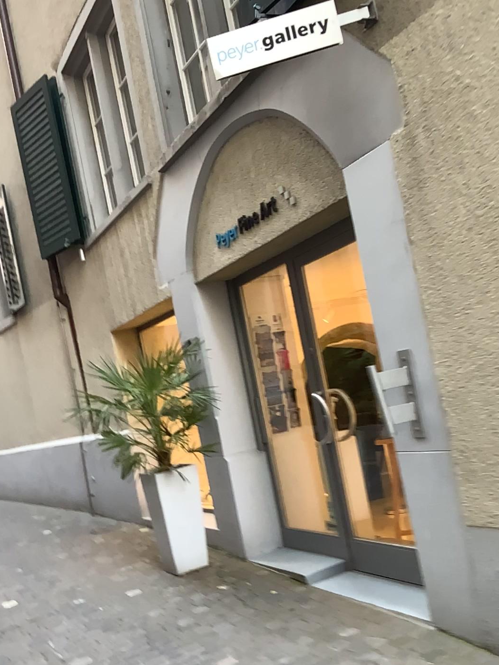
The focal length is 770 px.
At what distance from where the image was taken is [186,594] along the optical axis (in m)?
4.66

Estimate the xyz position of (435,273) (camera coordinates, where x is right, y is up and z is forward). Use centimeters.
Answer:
(76, 24, 314)

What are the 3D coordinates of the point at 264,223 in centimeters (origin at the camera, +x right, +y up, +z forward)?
(9, 62, 441)

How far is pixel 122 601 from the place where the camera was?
184 inches

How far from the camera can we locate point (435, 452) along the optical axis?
3308mm

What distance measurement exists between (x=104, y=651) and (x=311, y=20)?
124 inches

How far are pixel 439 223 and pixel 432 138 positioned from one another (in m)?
0.33

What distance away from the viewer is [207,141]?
4.90 meters

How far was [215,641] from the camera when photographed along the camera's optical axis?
377cm

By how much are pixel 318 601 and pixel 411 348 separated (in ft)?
5.34

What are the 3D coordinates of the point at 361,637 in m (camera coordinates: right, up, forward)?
(0.52, -1.41, 3.47)

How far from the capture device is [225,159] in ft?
16.0

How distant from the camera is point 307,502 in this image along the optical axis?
4.91 meters

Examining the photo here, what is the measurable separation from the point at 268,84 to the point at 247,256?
3.16 feet

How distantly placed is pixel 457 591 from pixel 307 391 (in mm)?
1711

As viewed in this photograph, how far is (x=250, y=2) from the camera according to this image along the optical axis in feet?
12.4

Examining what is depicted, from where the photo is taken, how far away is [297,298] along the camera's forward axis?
465 cm
